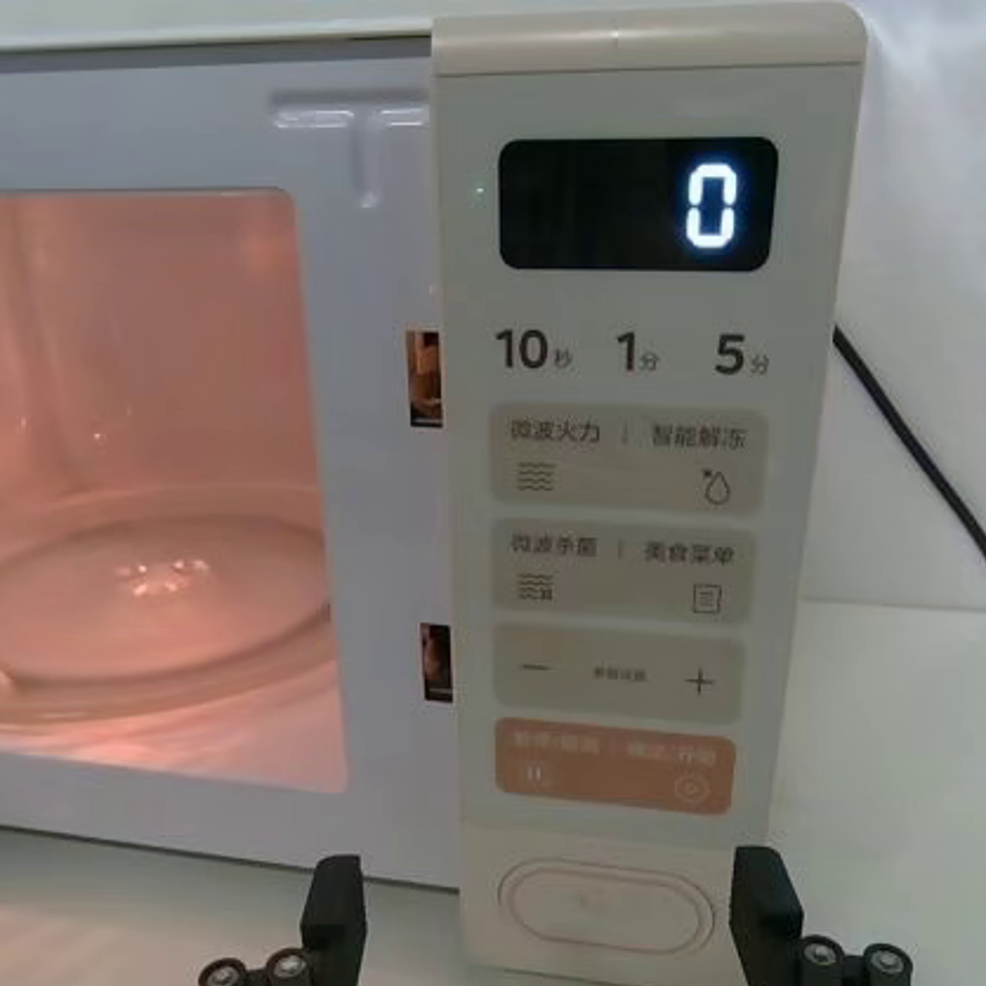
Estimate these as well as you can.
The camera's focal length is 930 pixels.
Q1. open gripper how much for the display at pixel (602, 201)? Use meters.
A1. 0.023 meters

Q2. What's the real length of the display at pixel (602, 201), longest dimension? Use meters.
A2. 0.051 meters

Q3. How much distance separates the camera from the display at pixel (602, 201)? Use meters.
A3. 0.175 meters

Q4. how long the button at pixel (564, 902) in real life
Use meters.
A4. 0.056 meters

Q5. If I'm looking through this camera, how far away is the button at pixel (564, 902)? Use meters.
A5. 0.247 meters

